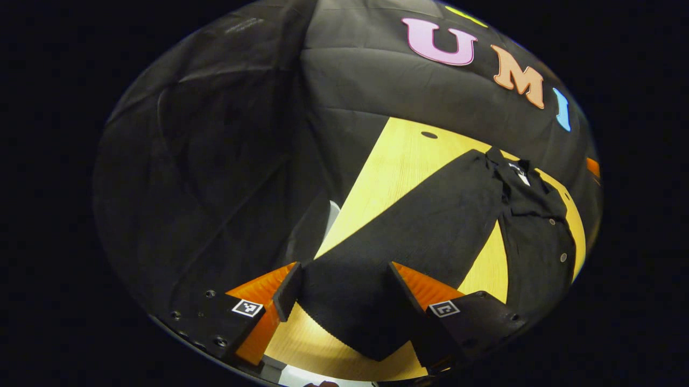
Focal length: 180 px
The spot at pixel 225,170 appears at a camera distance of 32.4 cm.
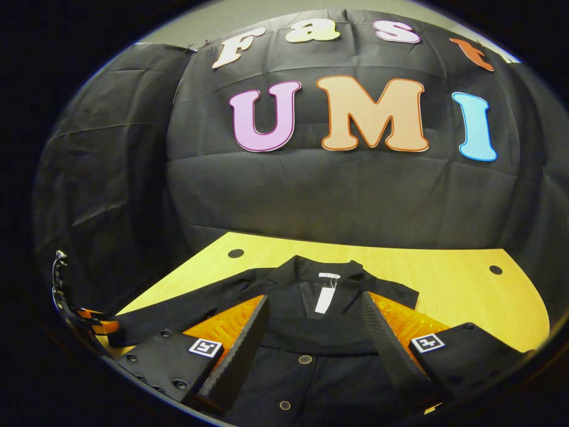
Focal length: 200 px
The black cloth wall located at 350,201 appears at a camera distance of 63.9 cm.
